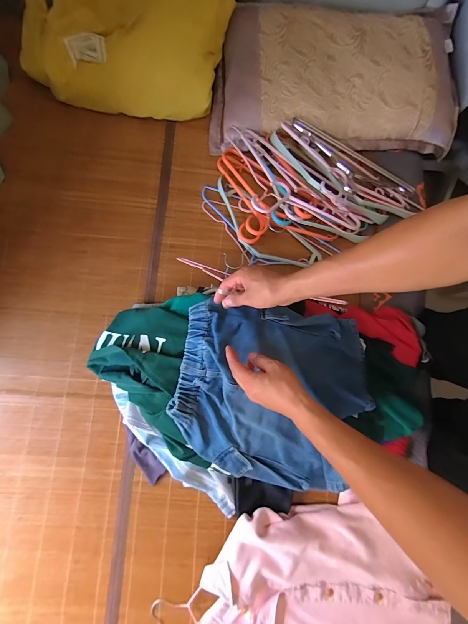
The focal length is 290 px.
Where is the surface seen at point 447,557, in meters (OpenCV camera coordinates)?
(0.191, 0.218, 0.277)

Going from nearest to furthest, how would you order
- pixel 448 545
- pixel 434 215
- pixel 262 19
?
pixel 448 545 → pixel 434 215 → pixel 262 19

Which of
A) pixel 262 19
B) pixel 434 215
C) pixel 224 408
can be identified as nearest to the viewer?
pixel 434 215

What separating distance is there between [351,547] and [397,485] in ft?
1.652

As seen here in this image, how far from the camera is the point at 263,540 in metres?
0.629

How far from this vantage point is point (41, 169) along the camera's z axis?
0.785 meters

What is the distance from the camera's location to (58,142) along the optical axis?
79.2 cm

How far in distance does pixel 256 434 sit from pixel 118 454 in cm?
36.3

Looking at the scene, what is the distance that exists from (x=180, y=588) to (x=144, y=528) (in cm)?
14.4

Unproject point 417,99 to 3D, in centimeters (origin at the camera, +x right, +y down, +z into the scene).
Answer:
(50.3, -58.7, 80.9)

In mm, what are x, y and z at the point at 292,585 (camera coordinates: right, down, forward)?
(126, 595, 665)

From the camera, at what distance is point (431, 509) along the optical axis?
30.2cm

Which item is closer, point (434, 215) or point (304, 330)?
point (434, 215)

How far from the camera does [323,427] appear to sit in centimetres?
39.4

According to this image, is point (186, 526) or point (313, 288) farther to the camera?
point (186, 526)

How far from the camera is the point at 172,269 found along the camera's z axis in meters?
0.779

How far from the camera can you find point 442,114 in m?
0.837

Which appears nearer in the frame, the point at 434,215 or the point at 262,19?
the point at 434,215

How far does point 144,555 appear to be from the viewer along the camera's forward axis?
680mm

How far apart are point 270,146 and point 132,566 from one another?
3.583 ft

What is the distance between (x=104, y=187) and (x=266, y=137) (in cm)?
47.9

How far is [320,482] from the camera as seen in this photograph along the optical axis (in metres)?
0.646

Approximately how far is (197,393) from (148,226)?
47.7 cm
